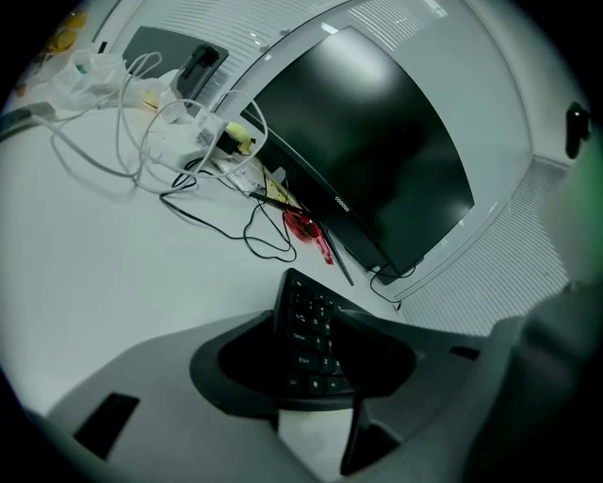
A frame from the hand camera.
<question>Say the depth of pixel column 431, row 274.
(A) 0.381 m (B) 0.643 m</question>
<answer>B</answer>
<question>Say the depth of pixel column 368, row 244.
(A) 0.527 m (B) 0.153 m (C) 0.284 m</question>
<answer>A</answer>
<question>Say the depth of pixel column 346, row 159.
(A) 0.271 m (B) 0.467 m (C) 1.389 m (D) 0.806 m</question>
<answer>A</answer>
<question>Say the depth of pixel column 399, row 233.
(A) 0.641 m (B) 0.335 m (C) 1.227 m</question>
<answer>B</answer>
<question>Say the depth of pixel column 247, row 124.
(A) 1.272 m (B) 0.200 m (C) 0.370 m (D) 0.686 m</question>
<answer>C</answer>
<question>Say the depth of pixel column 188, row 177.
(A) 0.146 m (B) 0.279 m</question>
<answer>A</answer>
